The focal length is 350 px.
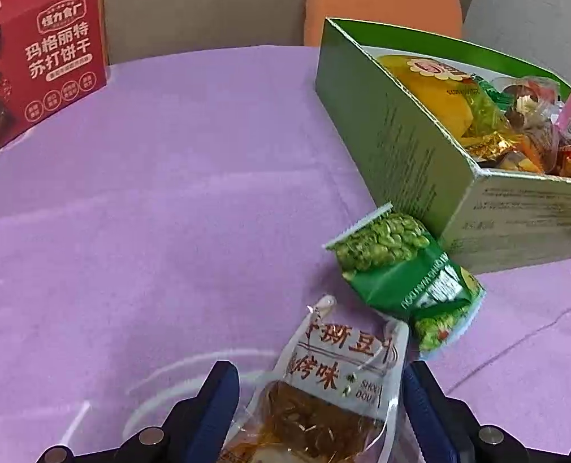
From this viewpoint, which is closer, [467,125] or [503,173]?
[503,173]

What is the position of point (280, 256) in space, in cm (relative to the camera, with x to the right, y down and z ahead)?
(-0.2, 1.2, 16.2)

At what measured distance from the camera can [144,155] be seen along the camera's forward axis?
0.695 ft

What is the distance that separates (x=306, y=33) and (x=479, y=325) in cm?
61.2

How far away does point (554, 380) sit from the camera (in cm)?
12.0

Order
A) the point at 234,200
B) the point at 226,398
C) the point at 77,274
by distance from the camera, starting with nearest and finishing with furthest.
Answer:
1. the point at 226,398
2. the point at 77,274
3. the point at 234,200

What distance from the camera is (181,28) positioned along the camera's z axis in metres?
0.60

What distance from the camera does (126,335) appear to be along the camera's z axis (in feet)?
0.43

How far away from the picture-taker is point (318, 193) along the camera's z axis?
0.19 metres

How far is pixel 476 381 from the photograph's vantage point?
12.2 cm

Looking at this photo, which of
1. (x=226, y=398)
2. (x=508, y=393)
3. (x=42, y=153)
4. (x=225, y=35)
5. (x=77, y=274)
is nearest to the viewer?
(x=226, y=398)

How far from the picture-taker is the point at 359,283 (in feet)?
0.42

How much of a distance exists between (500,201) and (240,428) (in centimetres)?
12.8

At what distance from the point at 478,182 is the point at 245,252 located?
0.344 feet

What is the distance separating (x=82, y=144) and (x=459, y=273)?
0.26 m

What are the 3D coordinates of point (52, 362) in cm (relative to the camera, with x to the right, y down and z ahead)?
(-10.2, 5.1, 11.7)

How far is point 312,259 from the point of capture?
0.16m

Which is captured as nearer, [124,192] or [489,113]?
[489,113]

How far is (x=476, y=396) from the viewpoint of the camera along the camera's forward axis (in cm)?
11.8

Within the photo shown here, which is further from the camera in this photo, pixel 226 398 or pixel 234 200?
pixel 234 200

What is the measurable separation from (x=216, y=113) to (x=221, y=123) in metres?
0.02

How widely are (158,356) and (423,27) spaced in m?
0.75

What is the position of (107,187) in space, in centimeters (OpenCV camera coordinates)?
(-10.8, -2.9, 19.0)
